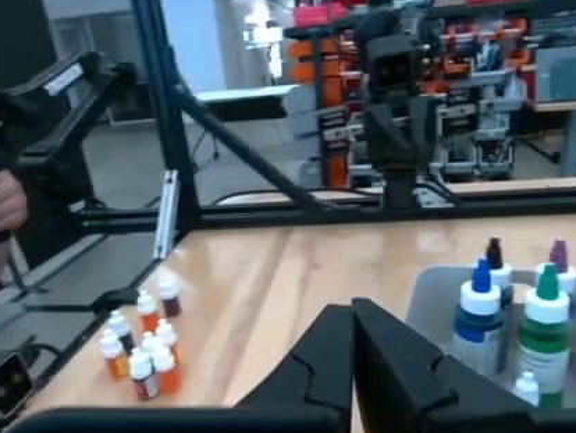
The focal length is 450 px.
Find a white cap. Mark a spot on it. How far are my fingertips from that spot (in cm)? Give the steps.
Where the fingertips would meet: pixel (351, 314), depth ≈ 10.9 cm
White cap: pixel (479, 304), depth ≈ 32.5 cm
Forward = object depth - fingertip depth = 32.5 - 10.9 = 21.6 cm
Right of the fingertips ≈ 11.4 cm
Down from the fingertips ≈ 3.0 cm
Distance = √(forward² + right² + down²) = √(21.6² + 11.4² + 3.0²) = 24.6 cm
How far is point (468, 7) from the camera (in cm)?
194.6
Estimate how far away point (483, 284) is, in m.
0.325
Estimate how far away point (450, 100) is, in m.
0.504
